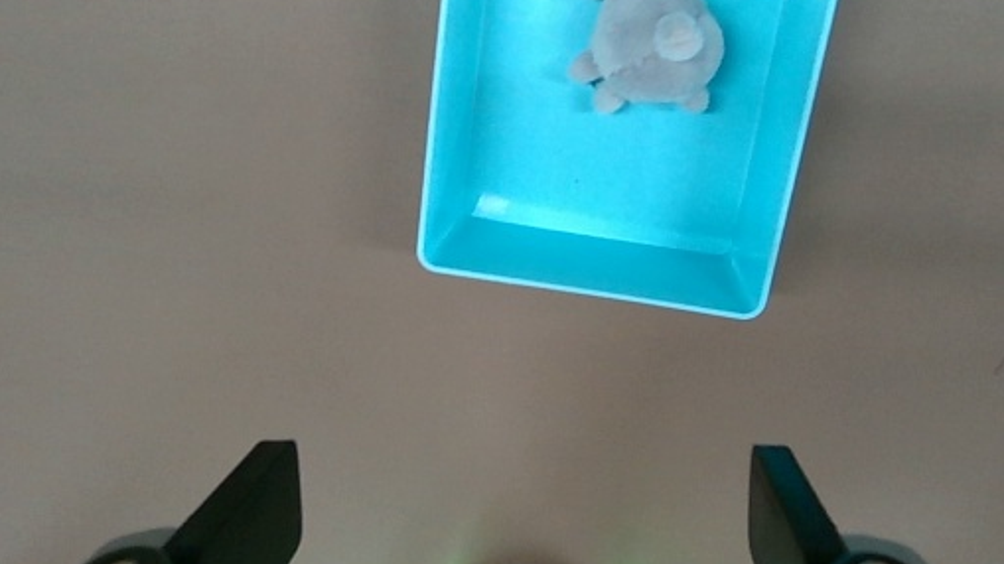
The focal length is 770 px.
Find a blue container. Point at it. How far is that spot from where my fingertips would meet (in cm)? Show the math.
Where the fingertips would meet: pixel (524, 488), depth ≈ 16.4 cm
Blue container: pixel (642, 202), depth ≈ 61.2 cm
Ahead = object depth - fingertip depth = 61.2 - 16.4 = 44.8 cm
Right of the fingertips ≈ 6.6 cm
Down from the fingertips ≈ -6.0 cm
Distance = √(ahead² + right² + down²) = √(44.8² + 6.6² + (-6.0)²) = 45.7 cm
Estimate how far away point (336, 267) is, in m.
0.64
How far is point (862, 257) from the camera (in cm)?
61.5
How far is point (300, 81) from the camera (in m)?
0.60
